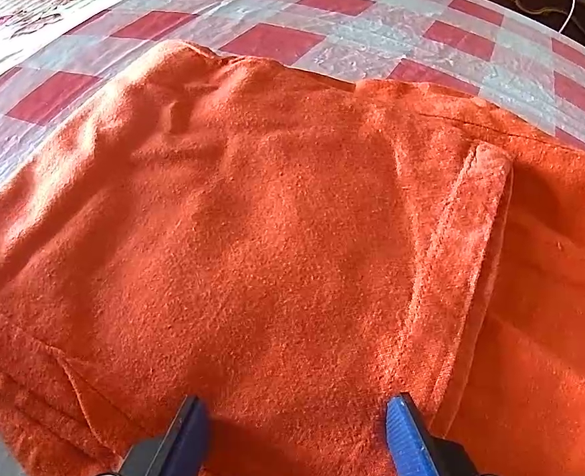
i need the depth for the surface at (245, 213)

17.1 centimeters

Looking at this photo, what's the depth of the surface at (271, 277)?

15.3 centimeters

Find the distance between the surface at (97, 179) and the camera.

17.7 centimeters

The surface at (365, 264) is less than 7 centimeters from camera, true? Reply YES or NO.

NO

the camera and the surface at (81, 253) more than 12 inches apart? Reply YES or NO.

NO

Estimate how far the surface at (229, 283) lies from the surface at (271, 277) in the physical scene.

1.5 centimeters

